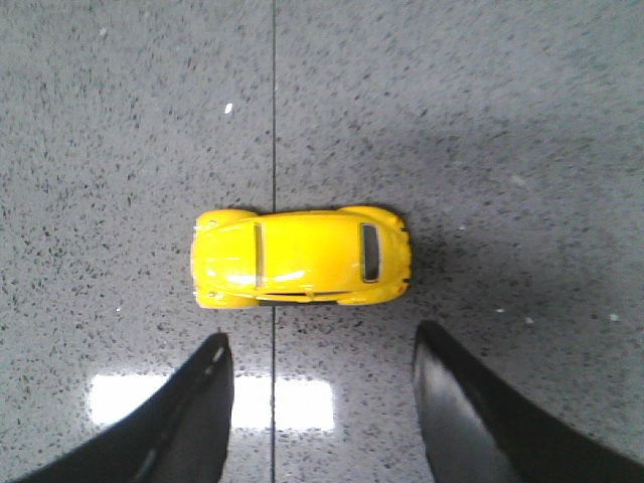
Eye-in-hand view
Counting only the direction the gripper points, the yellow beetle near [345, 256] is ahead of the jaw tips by ten centimetres.
